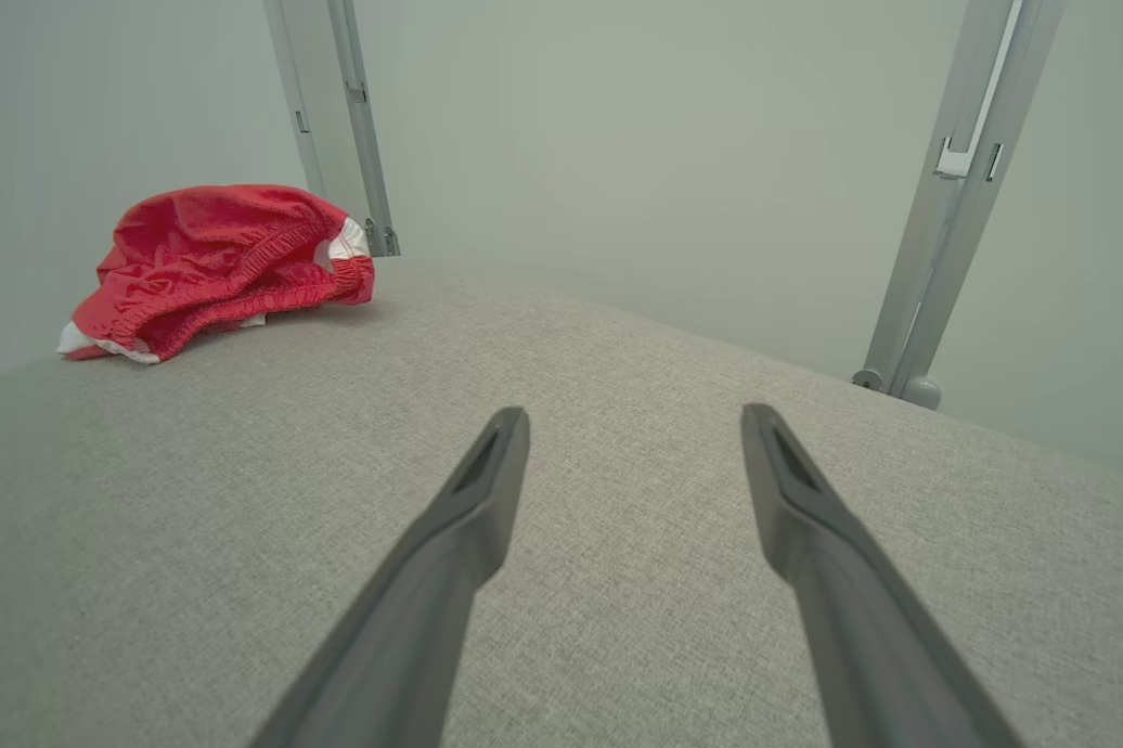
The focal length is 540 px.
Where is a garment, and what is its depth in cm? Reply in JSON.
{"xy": [216, 262], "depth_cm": 40.6}
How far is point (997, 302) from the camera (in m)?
0.559
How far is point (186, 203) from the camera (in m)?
0.391
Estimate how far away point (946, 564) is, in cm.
23.1
